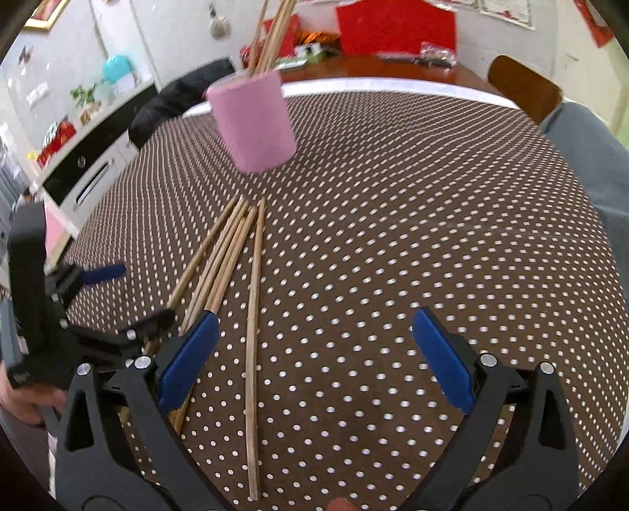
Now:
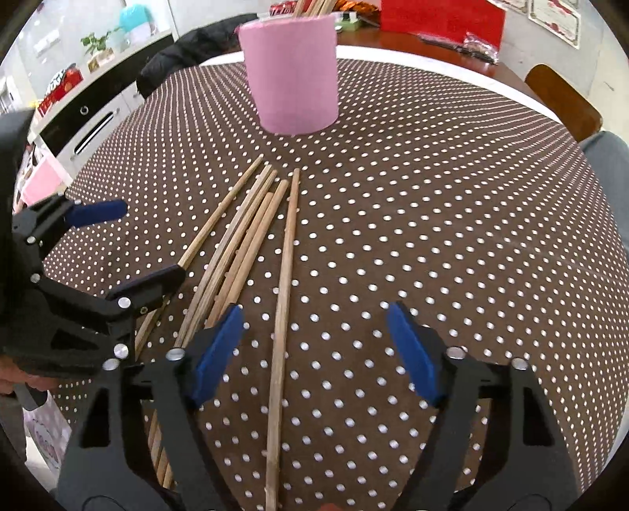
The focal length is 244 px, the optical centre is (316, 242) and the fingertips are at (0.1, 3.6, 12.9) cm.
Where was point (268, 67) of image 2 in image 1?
[233, 119]
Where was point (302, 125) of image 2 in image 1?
[267, 162]
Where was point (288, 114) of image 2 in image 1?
[255, 155]
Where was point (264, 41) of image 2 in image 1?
[223, 102]
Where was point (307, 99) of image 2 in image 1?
[266, 141]
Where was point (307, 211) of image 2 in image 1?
[271, 229]
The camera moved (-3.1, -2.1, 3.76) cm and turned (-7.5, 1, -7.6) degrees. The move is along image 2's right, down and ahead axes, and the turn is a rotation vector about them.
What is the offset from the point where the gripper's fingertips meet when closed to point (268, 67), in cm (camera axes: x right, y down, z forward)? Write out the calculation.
Same point in image 1: (233, 119)
Lens distortion: too large to triangulate
Depth ≈ 15.1 cm
Right of the camera ≈ -3.7 cm
Down from the camera ≈ -13.7 cm
Offset = (right, down, depth) - fingertips = (-3.7, -13.7, 15.1) - (0.1, 3.6, 12.9) = (-3.8, -17.3, 2.2) cm
Between the fingers? no
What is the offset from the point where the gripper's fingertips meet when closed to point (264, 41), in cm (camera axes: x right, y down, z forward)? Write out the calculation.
Same point in image 1: (223, 102)
Lens distortion: too large to triangulate
Depth ≈ 13.0 cm
Right of the camera ≈ -3.8 cm
Down from the camera ≈ -14.7 cm
Offset = (right, down, depth) - fingertips = (-3.8, -14.7, 13.0) - (0.1, 3.6, 12.9) = (-3.9, -18.3, 0.1) cm
Between the fingers? no
